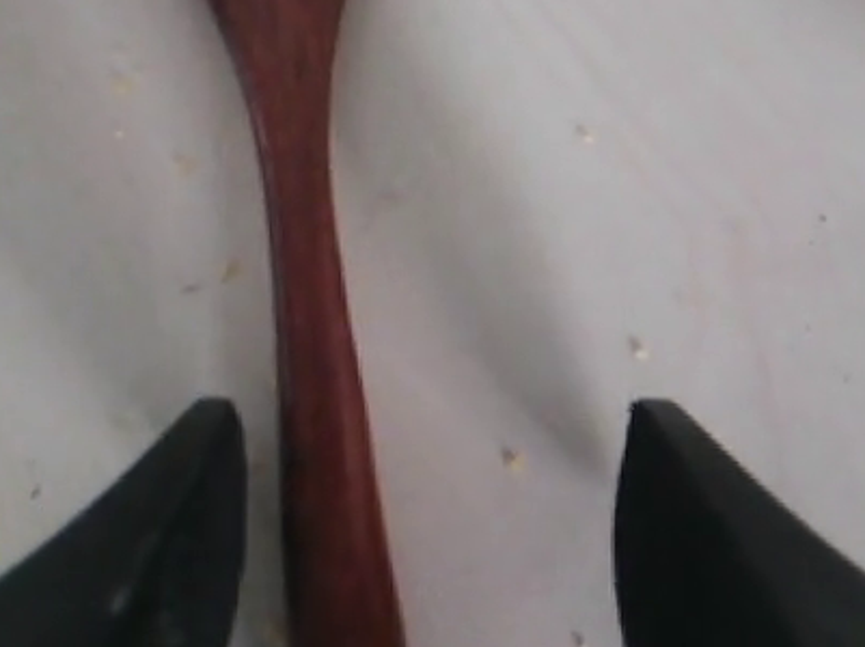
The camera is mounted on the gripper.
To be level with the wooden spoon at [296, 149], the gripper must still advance 29 millimeters.
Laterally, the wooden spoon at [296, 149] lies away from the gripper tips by 18 millimeters to the left.
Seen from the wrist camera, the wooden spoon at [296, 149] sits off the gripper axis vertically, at 29 millimeters up.
